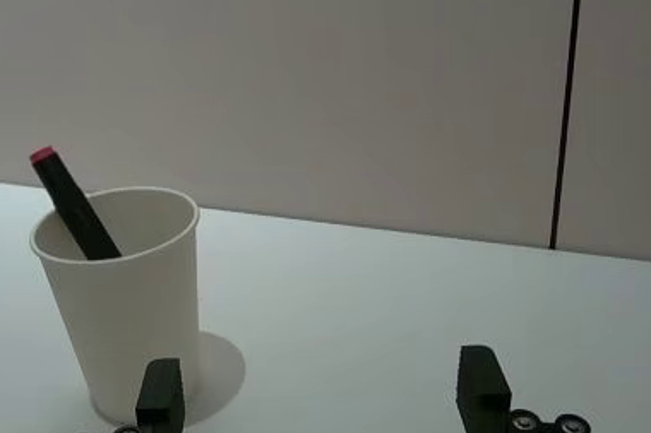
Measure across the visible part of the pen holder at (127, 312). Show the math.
True size ≈ 7.2 cm
Opposite edges: (59, 308), (198, 303)
Size in the image = √((198 − 59)² + (308 − 303)²) = 139 px
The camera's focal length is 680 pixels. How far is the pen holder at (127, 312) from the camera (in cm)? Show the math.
Distance = focal length × true size / size in the image = 680 × 7.2 / 139 = 35.2 cm
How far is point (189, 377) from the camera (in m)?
0.386
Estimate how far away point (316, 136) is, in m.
0.566
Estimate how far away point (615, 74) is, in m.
0.463
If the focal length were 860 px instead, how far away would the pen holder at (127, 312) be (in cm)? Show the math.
Distance = focal length × true size / size in the image = 860 × 7.2 / 139 = 44.5 cm
